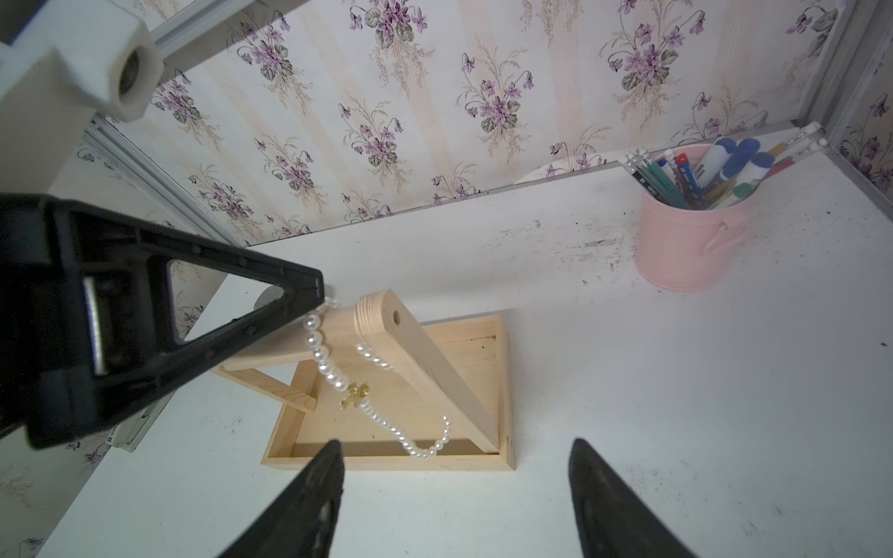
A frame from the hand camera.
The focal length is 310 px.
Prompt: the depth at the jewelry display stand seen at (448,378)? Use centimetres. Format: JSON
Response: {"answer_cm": 20.4}

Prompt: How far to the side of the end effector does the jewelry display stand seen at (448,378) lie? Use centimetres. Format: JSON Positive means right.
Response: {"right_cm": -0.2}

